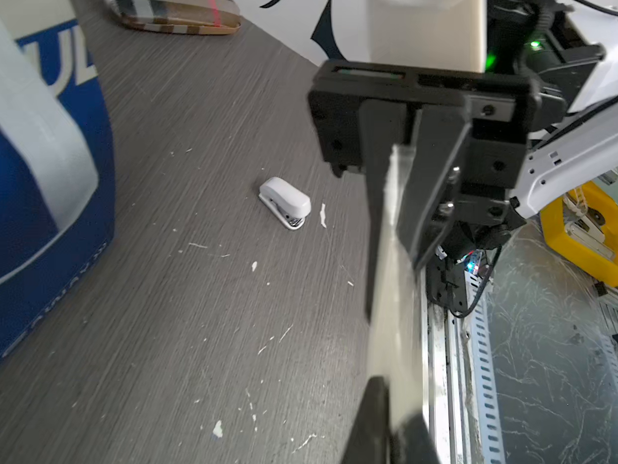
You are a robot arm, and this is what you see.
<question>The surface at (466,325) — depth? Tell me briefly.</question>
<answer>The surface at (466,325) is at a depth of 45 centimeters.</answer>
<question>Estimate depth: the surface at (190,326). Tell me briefly.</question>
<answer>The surface at (190,326) sits 33 centimeters from the camera.</answer>
<question>In this picture, how far from the camera is the surface at (319,406)? Tell me briefly.</question>
<answer>The estimated depth of the surface at (319,406) from the camera is 34 centimeters.</answer>
<question>Using depth, how far is the surface at (37,303) from the surface at (175,19)? Tell me briefly.</question>
<answer>The surface at (37,303) and the surface at (175,19) sit about 35 centimeters from each other.</answer>
<question>Work out how far the surface at (466,325) is from the surface at (140,169). Tell me briefly.</question>
<answer>As the crow flies, the surface at (466,325) to the surface at (140,169) is 44 centimeters.</answer>
<question>Okay, how far behind the surface at (140,169) does the surface at (175,19) sit? Tell me briefly.</question>
<answer>The difference in camera distance, the surface at (175,19) minus the surface at (140,169), is 7 centimeters.</answer>
